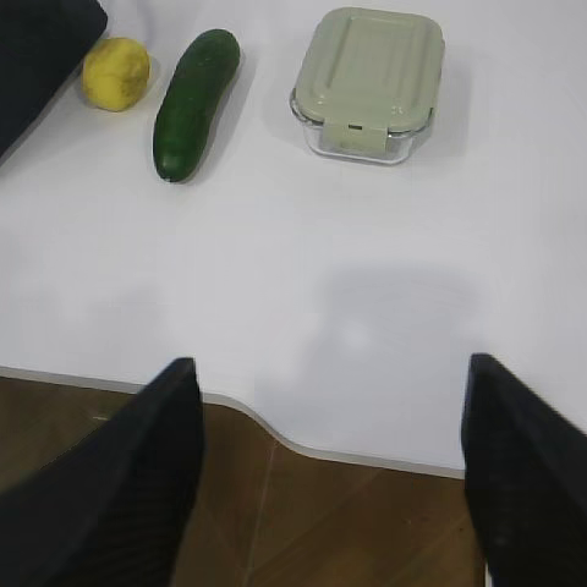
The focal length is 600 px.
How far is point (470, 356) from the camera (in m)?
0.38
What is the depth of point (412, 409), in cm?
35.6
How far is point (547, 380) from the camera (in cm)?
36.7
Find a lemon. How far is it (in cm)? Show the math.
Pixel: (116, 67)
Endpoints: (116, 38), (116, 110)
Span in pixels = 110 - 38 = 72 px
Physical span ~ 5.8 cm
Distance = focal length * physical span / span in pixels = 600 * 5.8 / 72 = 48.3 cm
